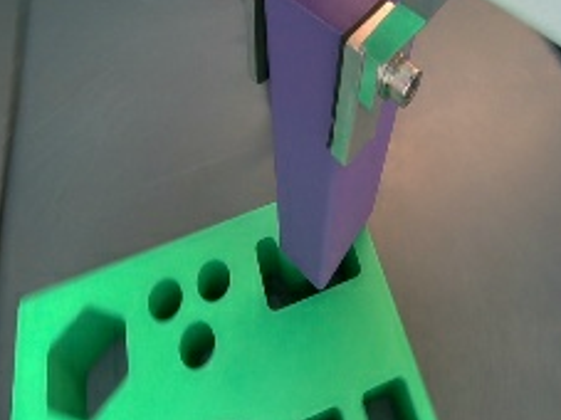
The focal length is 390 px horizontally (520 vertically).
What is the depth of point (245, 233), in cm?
26.4
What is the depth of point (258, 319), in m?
0.24
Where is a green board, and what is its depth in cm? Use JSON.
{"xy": [218, 337], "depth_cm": 23.6}
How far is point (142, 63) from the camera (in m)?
0.41
